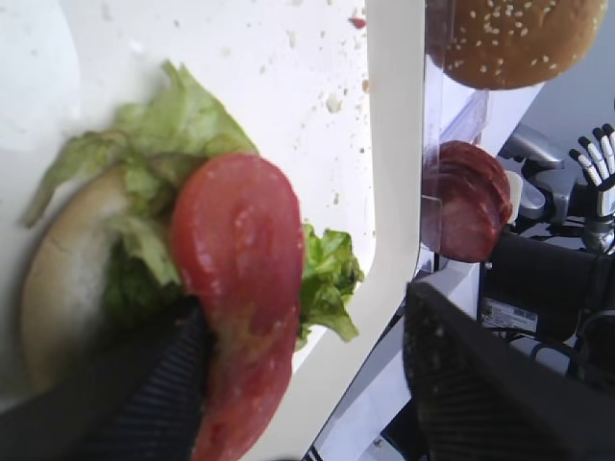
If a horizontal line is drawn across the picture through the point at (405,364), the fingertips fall above it.
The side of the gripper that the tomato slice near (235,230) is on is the left.
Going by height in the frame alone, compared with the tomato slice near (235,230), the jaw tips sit lower.
